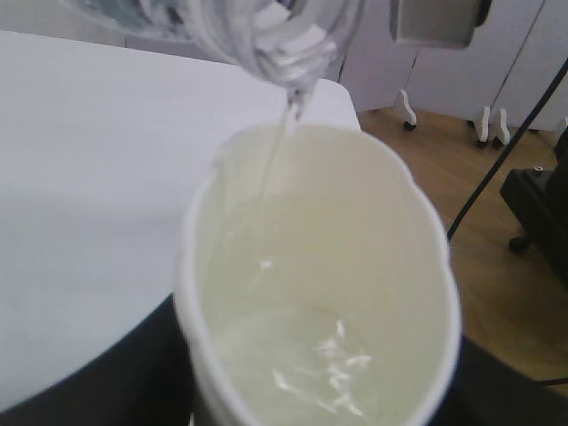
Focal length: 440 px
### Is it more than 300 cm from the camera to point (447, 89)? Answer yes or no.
No

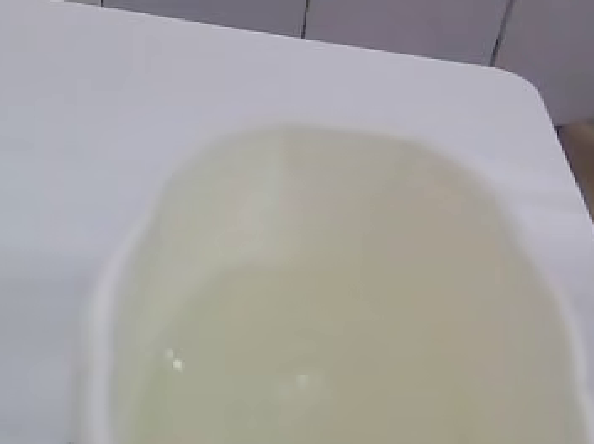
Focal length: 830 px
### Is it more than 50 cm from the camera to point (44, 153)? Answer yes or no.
No

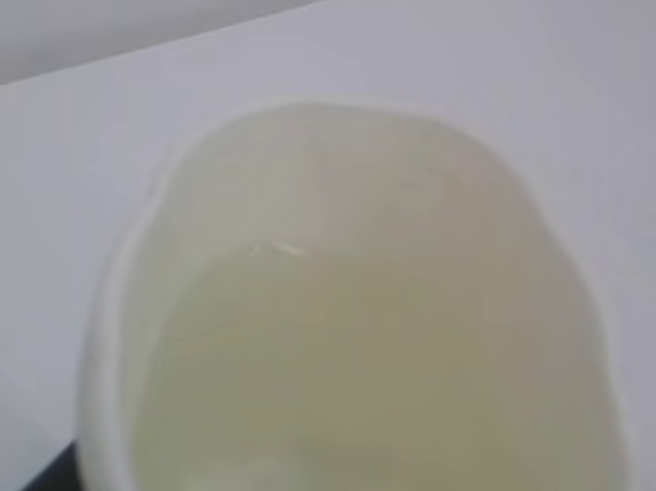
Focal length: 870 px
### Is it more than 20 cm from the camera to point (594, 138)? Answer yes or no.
Yes

